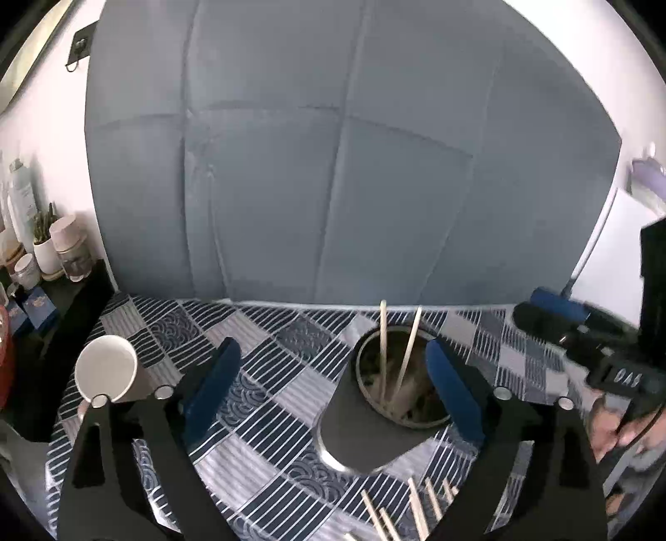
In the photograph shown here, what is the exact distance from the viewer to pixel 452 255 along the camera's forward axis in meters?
0.420

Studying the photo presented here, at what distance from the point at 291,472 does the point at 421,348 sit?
204 millimetres

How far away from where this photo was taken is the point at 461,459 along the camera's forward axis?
25.1cm

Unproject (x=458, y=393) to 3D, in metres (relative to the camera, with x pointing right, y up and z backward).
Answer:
(0.050, -0.048, -0.083)

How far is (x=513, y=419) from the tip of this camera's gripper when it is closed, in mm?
96

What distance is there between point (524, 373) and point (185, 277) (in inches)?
26.69

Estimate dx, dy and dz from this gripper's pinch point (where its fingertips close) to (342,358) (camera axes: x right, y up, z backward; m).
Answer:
(0.017, -0.100, -0.247)

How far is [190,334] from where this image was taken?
346 mm

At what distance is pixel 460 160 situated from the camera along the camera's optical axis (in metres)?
0.313

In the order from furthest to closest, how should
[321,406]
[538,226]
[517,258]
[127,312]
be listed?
[517,258], [538,226], [127,312], [321,406]

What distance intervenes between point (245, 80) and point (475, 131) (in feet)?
1.026

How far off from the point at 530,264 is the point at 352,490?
583 mm

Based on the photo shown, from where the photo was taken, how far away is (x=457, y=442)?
27.4cm

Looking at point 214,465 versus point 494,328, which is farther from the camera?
point 494,328

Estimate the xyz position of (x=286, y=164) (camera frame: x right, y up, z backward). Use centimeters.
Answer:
(-5.6, 13.1, -29.4)

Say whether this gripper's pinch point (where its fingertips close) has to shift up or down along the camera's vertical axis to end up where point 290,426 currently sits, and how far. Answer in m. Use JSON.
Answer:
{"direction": "down", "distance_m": 0.158}

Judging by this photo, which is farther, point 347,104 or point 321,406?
point 321,406

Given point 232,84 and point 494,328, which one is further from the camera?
point 494,328

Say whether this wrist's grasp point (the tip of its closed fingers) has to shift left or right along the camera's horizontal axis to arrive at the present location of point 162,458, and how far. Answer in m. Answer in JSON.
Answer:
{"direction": "left", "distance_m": 0.047}

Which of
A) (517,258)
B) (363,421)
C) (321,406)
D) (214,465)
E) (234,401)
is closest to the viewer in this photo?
(363,421)

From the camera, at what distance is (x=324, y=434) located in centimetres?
24.3

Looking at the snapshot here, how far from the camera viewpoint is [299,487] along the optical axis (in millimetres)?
209

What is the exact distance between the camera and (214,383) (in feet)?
0.293

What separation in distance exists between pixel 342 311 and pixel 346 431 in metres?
0.275

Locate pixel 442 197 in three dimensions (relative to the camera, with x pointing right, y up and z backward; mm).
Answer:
(166, 109, -348)

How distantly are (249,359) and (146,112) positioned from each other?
37.2 cm

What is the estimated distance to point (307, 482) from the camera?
0.216m
